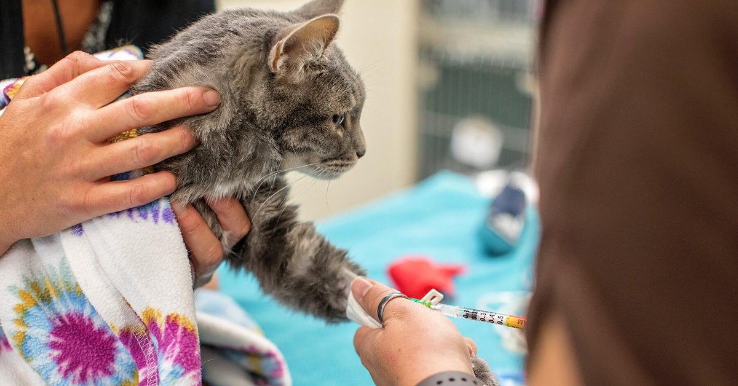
In this image, the red plastic object near column 423, row 275 is behind the point at column 276, row 248 by roughly 15.0 cm.
Of the syringe and the point at column 108, row 26, the one farther from the camera is the point at column 108, row 26.
The depth of the point at column 179, row 324 is 58.8 cm.
Seen from the camera, the point at column 468, row 241 lies at a depth of 102.2 cm.
